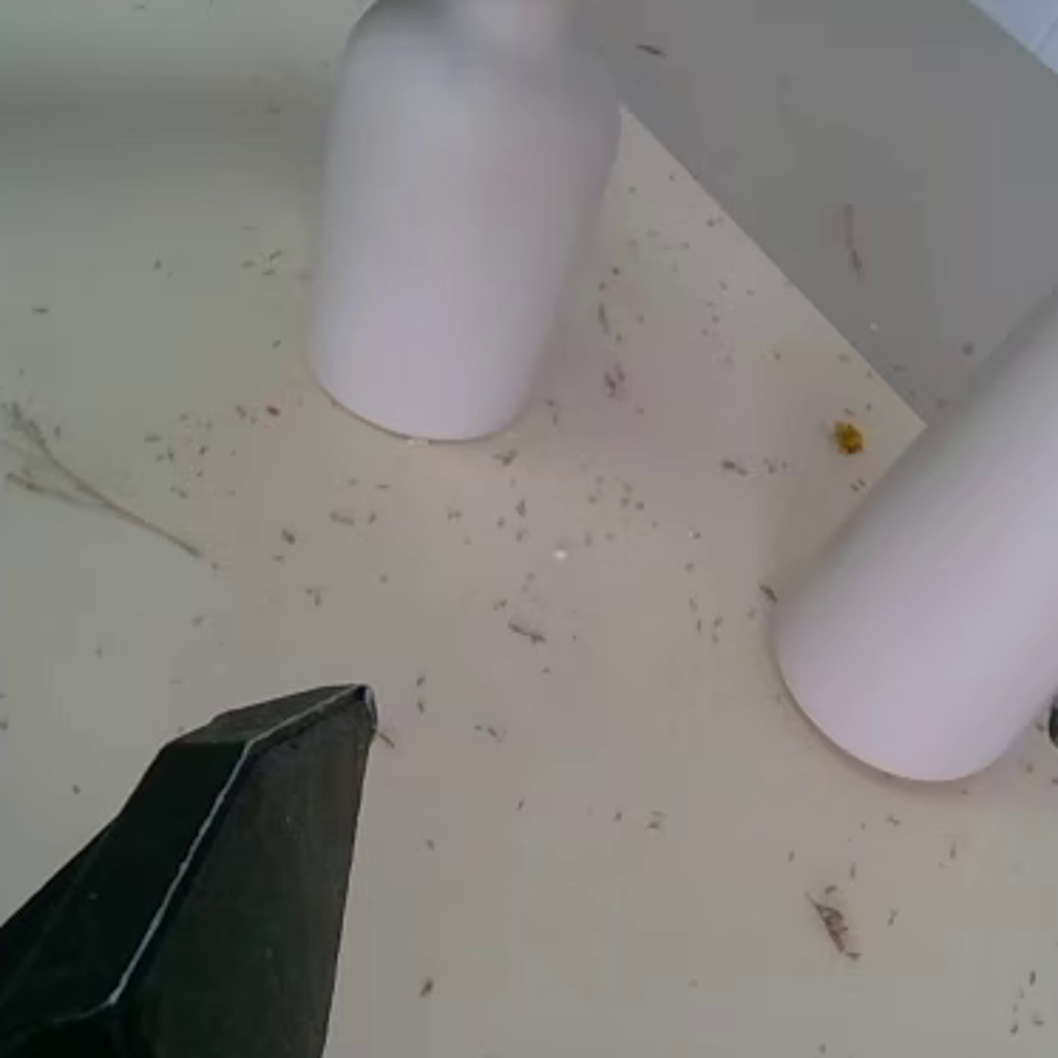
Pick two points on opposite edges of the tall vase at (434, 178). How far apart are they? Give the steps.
Actual size ≈ 7.4 cm
Opposite edges: (328, 169), (600, 193)
Size in the image = sqrt((600 - 328)^2 + (193 - 169)^2) = 273 px
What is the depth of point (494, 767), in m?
0.287
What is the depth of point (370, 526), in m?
0.323
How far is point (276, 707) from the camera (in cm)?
9.4
